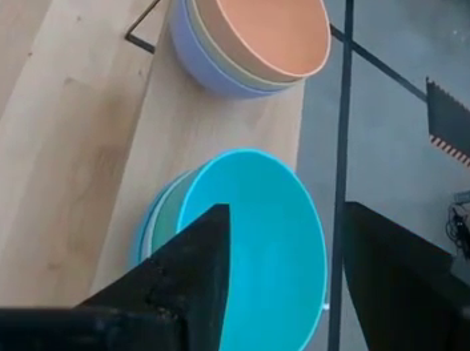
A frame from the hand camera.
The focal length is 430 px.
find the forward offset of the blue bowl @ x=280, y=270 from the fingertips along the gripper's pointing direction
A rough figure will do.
Approx. 0.22 m.
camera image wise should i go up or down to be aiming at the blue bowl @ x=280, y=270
Down.
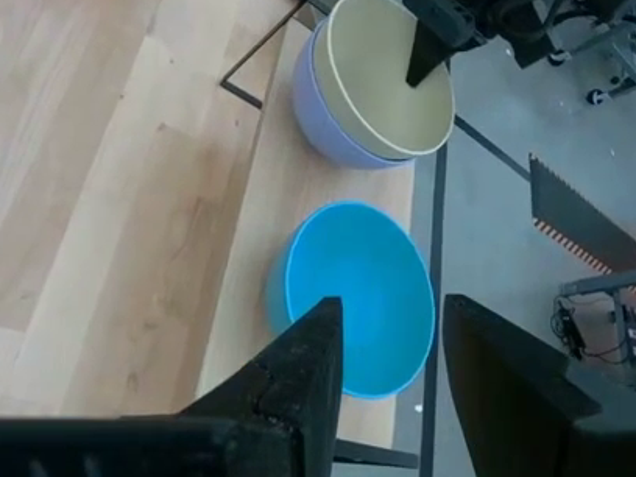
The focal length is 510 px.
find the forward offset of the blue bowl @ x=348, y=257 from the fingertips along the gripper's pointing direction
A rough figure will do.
Approx. 0.30 m.
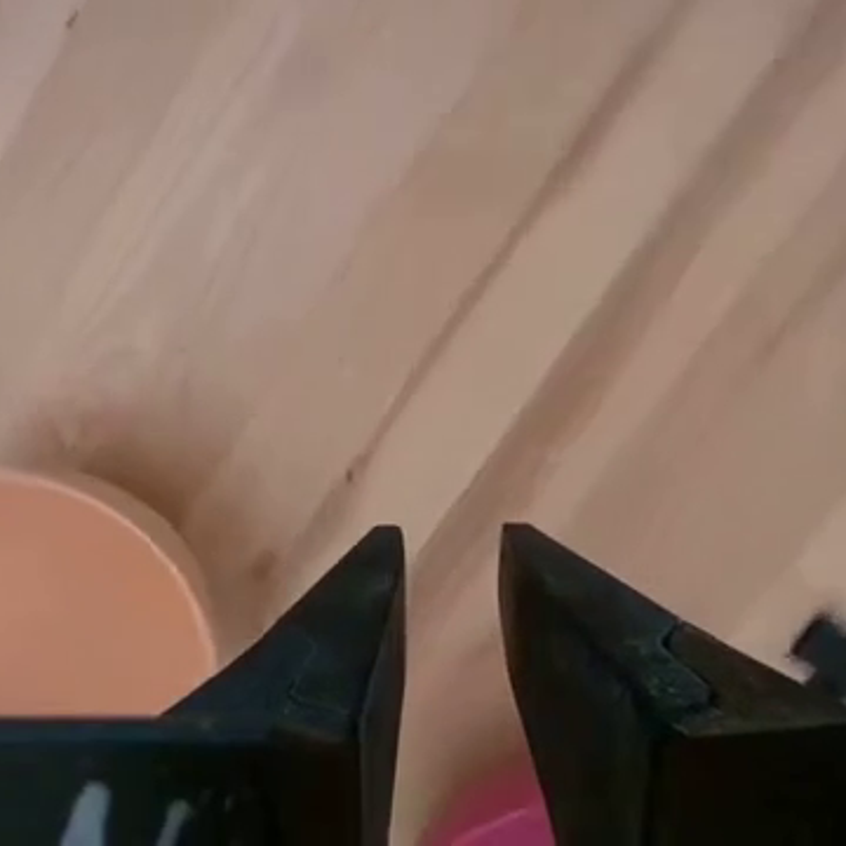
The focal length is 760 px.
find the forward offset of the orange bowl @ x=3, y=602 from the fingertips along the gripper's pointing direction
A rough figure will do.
Approx. 0.20 m.
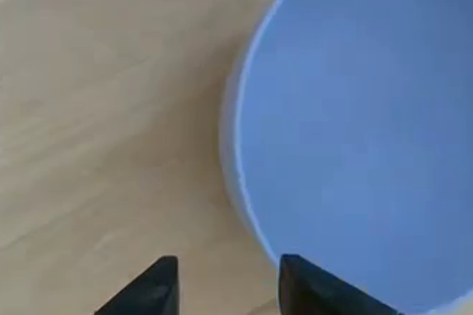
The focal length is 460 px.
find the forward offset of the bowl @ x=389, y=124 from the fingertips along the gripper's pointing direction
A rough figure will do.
Approx. 0.13 m.
